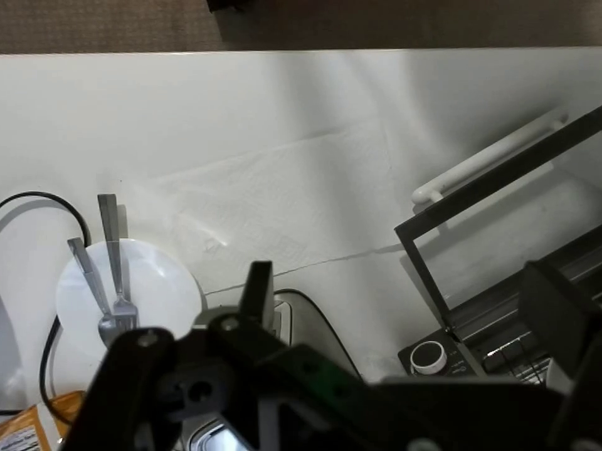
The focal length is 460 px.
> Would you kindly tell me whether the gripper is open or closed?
Open
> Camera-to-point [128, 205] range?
54.5 cm.
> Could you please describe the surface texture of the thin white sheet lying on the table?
Slightly wrinkled
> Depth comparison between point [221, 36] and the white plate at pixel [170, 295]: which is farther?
Point [221, 36].
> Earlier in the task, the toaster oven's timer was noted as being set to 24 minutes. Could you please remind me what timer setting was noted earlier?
24 minutes
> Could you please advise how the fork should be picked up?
Gently, by its handle
